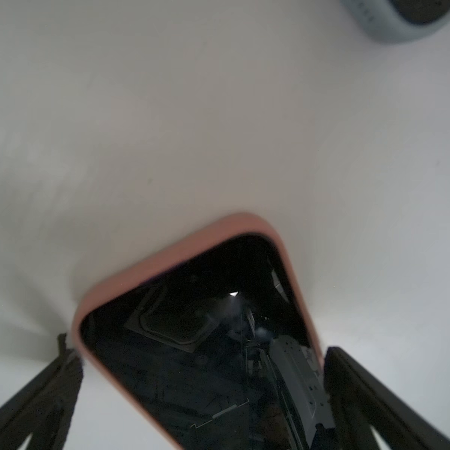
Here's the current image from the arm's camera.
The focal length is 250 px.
<question>Please identify which of the pink phone at (x=193, y=329) and the pink-cased phone at (x=241, y=224) is closest to the gripper fingertips. Answer in a sentence.</question>
<answer>Checking the pink phone at (x=193, y=329) against the pink-cased phone at (x=241, y=224), the one nearer my gripper is the pink phone.</answer>
